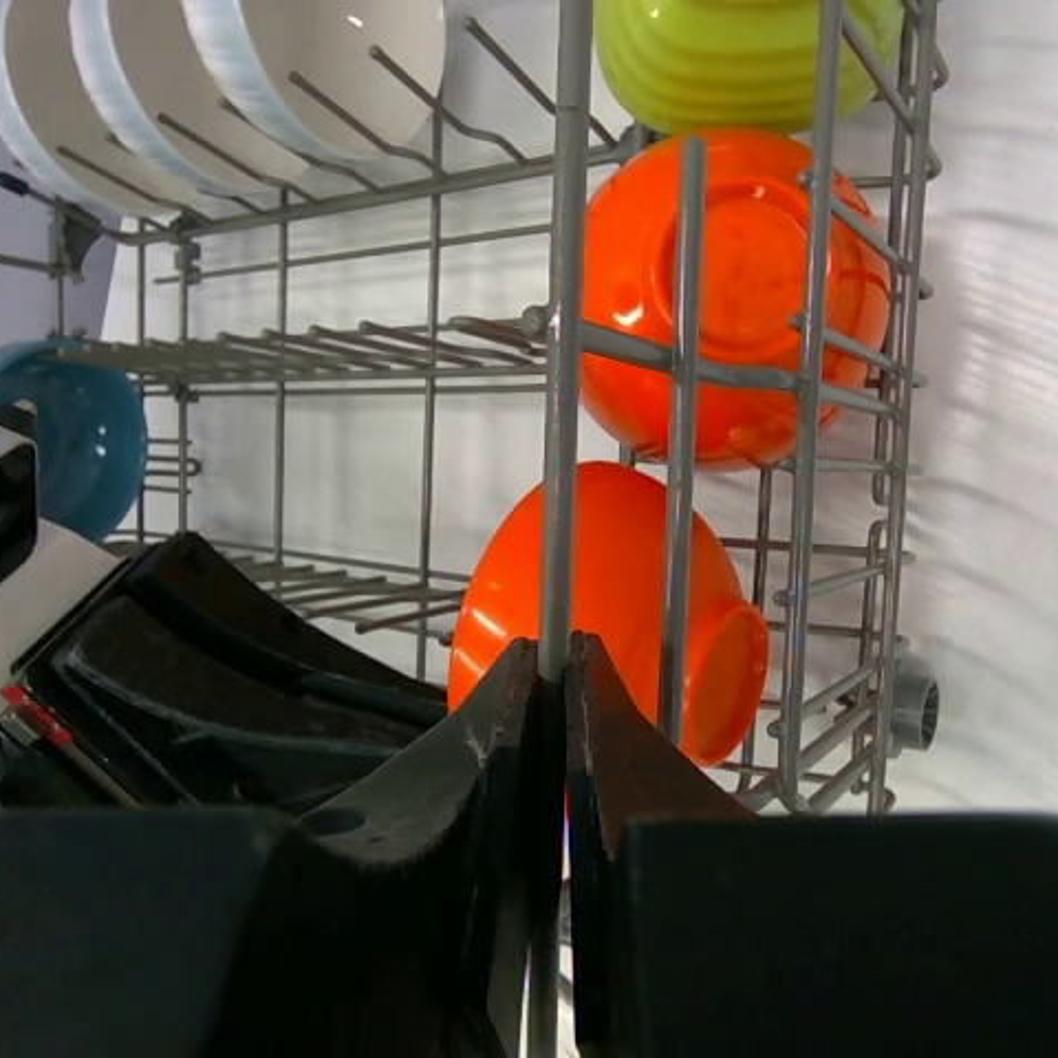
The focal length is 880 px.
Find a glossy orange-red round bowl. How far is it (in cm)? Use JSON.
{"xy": [757, 203], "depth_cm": 23.4}
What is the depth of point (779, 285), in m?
0.233
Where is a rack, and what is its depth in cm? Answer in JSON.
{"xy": [468, 364], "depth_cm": 40.2}
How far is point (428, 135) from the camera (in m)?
0.410
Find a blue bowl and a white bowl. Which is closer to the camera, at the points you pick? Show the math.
Blue bowl: pixel (91, 428), depth ≈ 47.0 cm
White bowl: pixel (254, 42), depth ≈ 30.3 cm
Comparison: 30.3 < 47.0
Closer to the camera: white bowl
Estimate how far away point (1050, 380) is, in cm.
30.1
